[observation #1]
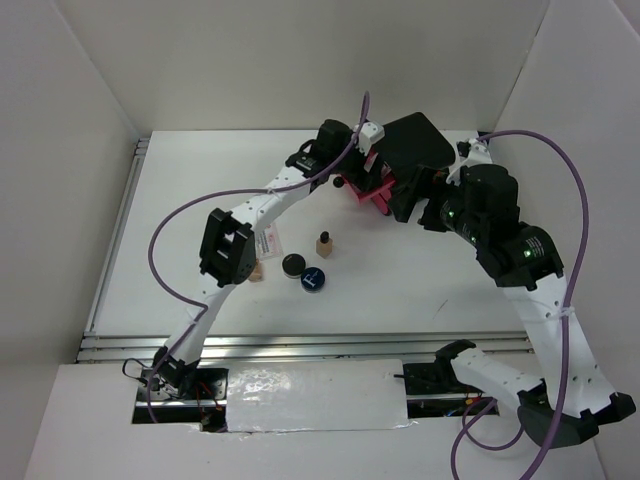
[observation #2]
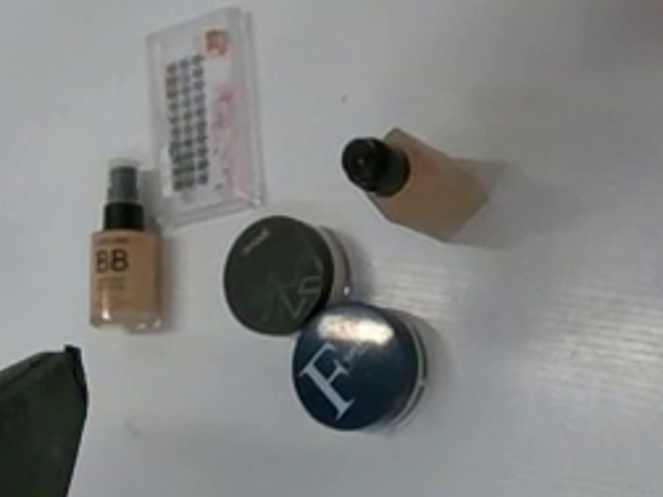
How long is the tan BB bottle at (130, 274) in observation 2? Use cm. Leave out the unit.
9.7

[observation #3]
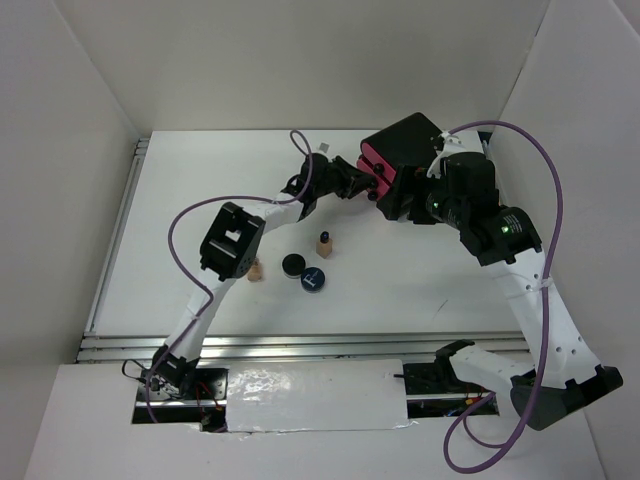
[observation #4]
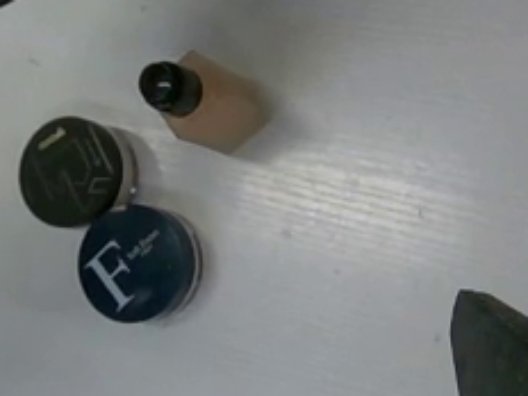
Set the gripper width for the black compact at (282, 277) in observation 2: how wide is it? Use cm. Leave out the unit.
6.6

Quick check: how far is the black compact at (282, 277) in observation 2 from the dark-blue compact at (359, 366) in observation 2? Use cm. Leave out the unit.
6.4

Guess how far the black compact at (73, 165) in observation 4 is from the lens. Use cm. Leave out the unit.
48.9

